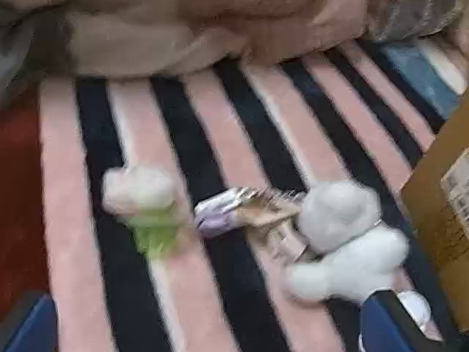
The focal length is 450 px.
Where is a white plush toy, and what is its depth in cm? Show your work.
Location: (360, 251)
Opposite edges: (338, 297), (363, 187)
Span in pixels = sqrt((363 - 338)**2 + (297 - 187)**2) = 113 px
True span ~ 7.1 cm
Depth = focal length * true span / span in pixels = 450 * 7.1 / 113 = 28.3 cm
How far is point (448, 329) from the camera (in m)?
0.279
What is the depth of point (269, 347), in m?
0.260
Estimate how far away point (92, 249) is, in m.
0.281
